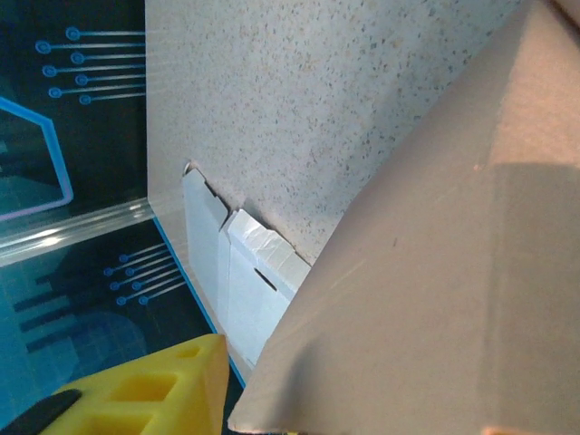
[INFO] the point at 215,294 distance from viewpoint: 53.7cm
[INFO] Distance (the point at 172,183, the point at 215,294): 21.8cm
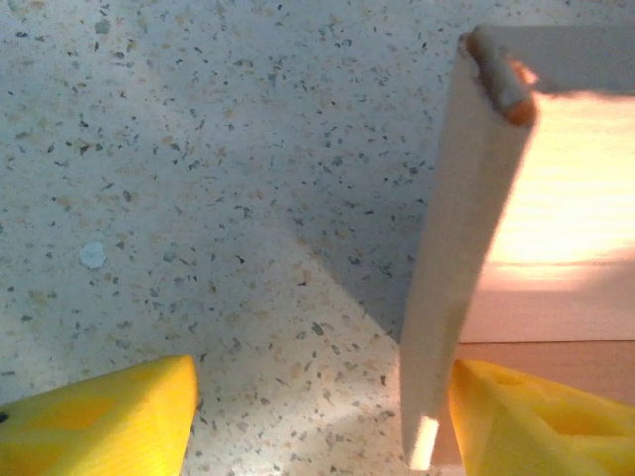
[INFO] the point at 297,195 distance from viewpoint: 13.1cm
[INFO] Distance (the point at 163,193, the point at 196,136): 2.2cm
